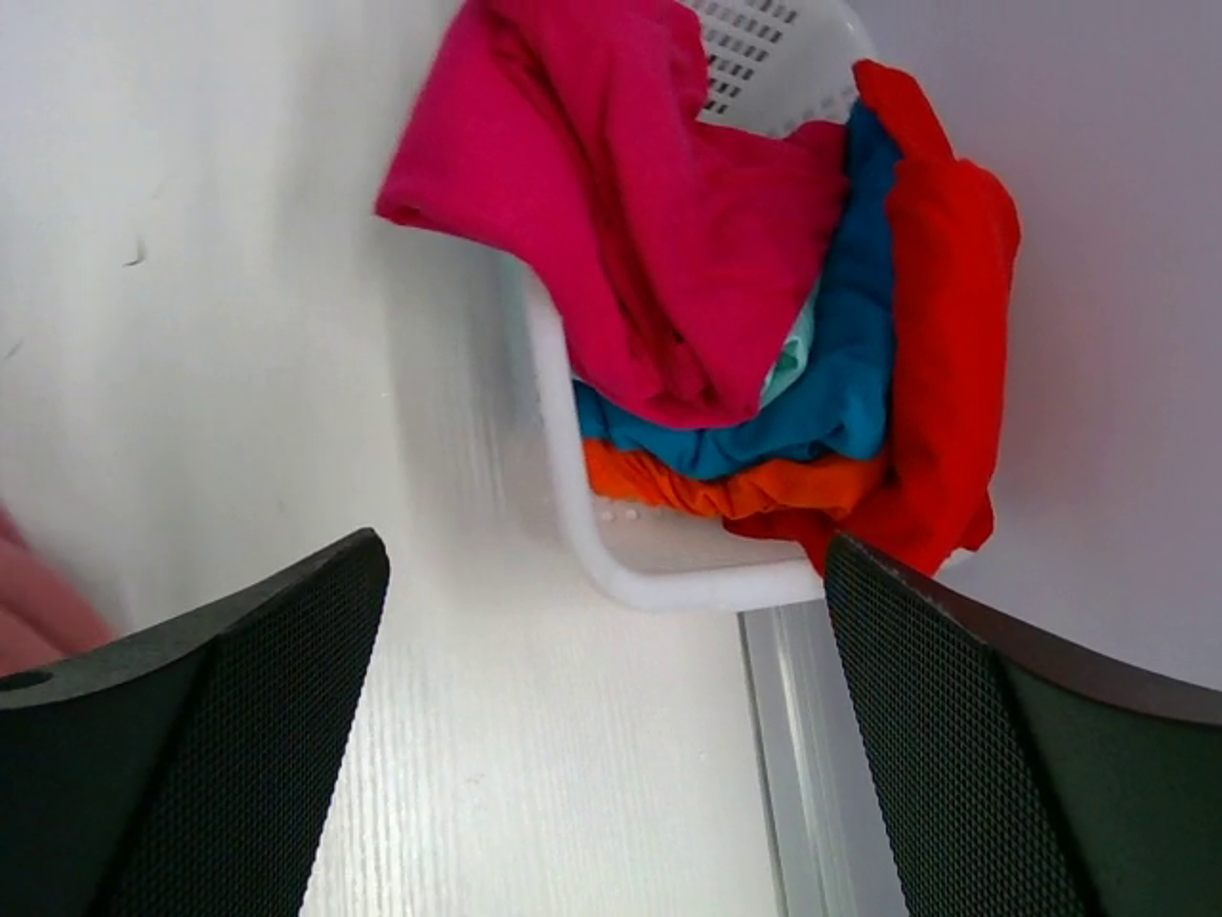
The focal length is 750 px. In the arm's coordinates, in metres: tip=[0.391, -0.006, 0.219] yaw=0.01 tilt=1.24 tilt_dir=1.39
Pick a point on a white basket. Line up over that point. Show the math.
White basket: pixel (783, 58)
Where the gripper would land: (371, 628)
Gap right in the picture ≈ 0.200 m
Gap up in the picture ≈ 0.353 m
Picture right, in the arm's axes = (cos(yaw), sin(yaw)) = (cos(0.01), sin(0.01)) = (1.000, 0.010)
Picture up, in the arm's axes = (-sin(yaw), cos(yaw)) = (-0.010, 1.000)
Move = gap right * picture right + gap up * picture up = 0.200 * (1.000, 0.010) + 0.353 * (-0.010, 1.000) = (0.196, 0.355) m
Goal = tip + move = (0.391, -0.006) + (0.196, 0.355) = (0.587, 0.349) m
Length of the move = sqrt(0.196^2 + 0.355^2) = 0.406 m
Lined up before moving (within 0.02 m)? 0.406 >= 0.02, so no
